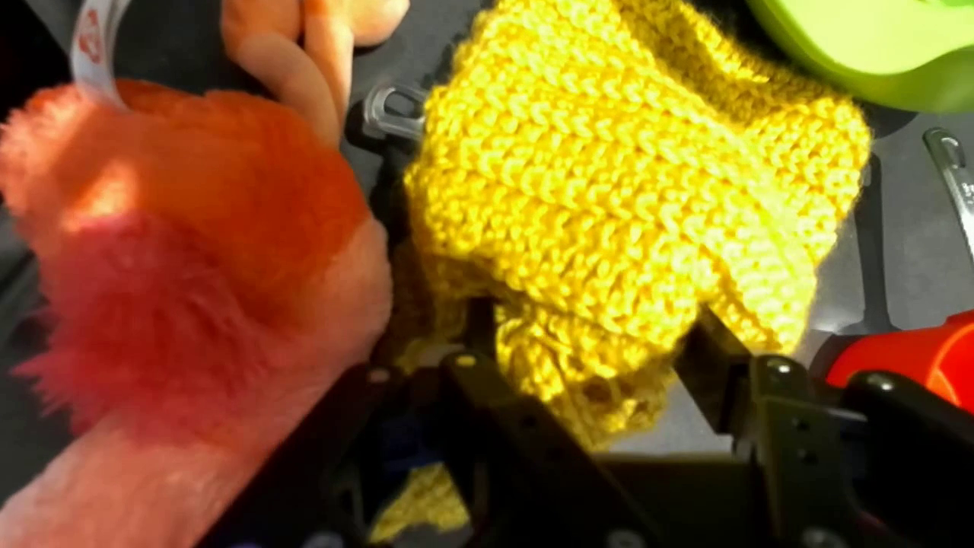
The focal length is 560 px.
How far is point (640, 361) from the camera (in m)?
0.143
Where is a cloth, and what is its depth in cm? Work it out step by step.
Position in the image: (634, 170)
Endpoints: (425, 132), (810, 302)
Span in pixels = sqrt((810 - 425)**2 + (302 - 132)**2) = 421 px
Physical span ~ 11.9 cm
Distance from the camera = focal length * physical span / span in pixels = 560 * 11.9 / 421 = 15.8 cm
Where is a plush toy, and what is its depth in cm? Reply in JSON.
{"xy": [204, 234], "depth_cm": 12.8}
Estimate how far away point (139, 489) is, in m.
0.120
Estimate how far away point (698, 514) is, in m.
0.084
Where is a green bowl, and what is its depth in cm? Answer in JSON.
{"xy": [887, 48], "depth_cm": 17.9}
